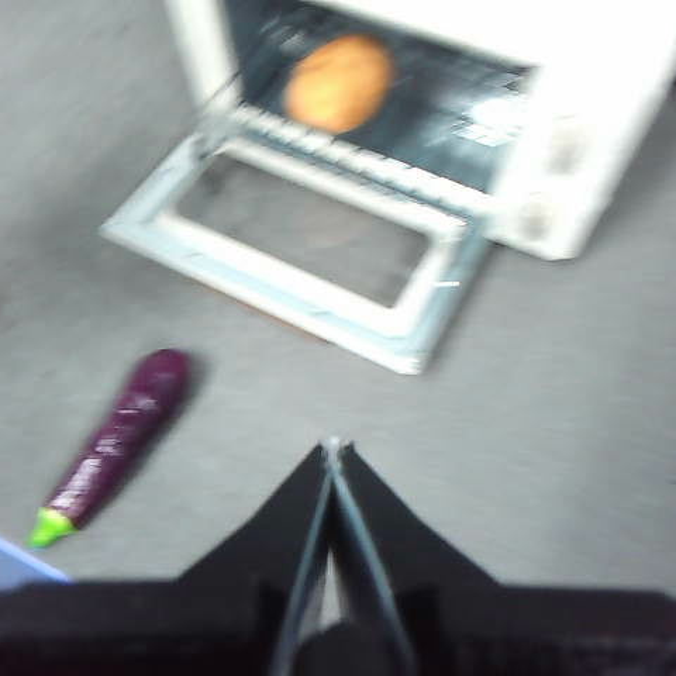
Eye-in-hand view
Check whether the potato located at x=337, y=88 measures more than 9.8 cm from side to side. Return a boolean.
False
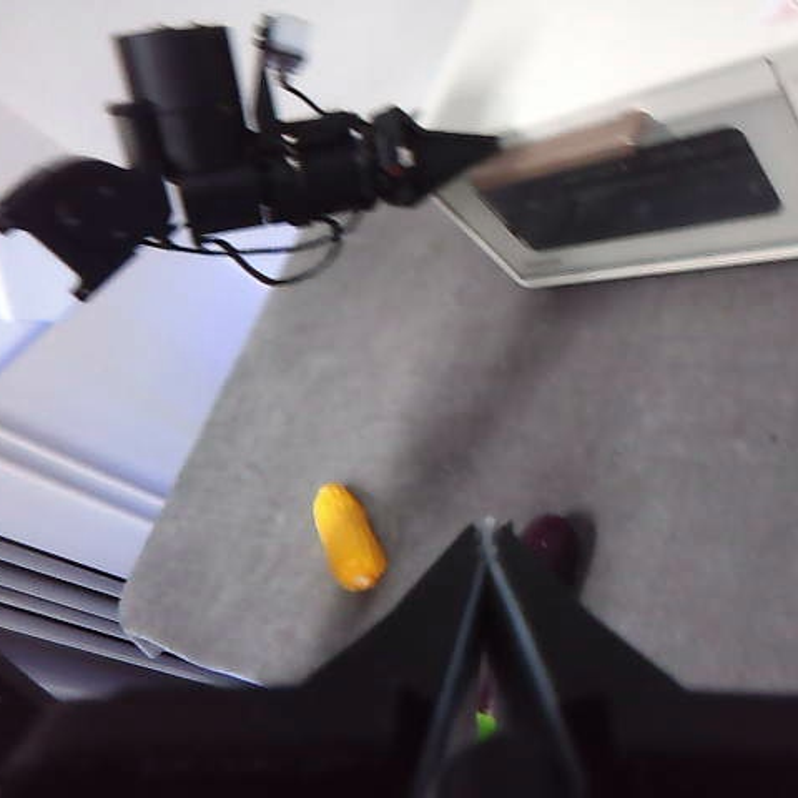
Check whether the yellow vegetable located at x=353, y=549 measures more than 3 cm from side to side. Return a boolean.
True
